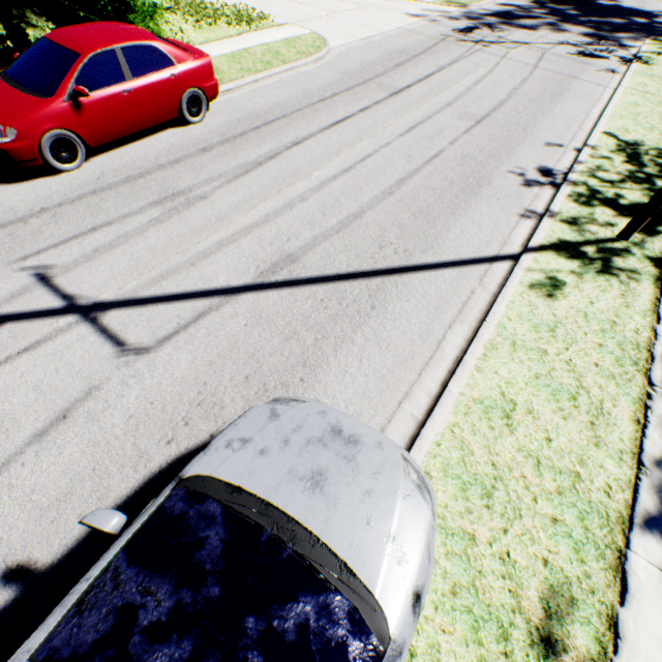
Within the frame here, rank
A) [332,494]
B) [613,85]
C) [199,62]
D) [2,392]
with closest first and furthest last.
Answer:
[332,494] → [2,392] → [199,62] → [613,85]

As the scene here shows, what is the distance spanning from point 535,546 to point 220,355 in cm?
389

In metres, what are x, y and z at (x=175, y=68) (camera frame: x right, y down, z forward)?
(-3.27, -5.51, 6.95)

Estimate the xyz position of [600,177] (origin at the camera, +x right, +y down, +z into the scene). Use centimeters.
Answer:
(619, -353, 761)

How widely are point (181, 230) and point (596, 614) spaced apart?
6885mm

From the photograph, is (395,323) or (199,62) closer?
(395,323)

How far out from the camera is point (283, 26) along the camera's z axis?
43.5 feet

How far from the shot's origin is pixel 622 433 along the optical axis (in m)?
3.86

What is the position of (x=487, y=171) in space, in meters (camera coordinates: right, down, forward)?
(3.60, -3.67, 7.61)

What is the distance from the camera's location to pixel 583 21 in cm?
1900

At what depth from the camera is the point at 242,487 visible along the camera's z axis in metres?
2.33

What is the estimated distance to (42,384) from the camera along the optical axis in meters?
3.79

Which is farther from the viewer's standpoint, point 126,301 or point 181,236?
point 181,236

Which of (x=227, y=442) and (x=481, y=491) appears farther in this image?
(x=481, y=491)

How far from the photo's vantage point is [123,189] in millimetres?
6121

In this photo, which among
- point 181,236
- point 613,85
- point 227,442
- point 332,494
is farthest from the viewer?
point 613,85

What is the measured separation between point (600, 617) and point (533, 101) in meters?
13.1

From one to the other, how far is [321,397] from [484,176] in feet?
21.6

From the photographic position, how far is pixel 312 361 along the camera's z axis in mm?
4250

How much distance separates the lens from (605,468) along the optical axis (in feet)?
11.8

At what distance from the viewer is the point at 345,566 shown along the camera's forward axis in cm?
205

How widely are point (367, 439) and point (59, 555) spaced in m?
2.88

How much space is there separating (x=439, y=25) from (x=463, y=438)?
20.1 metres
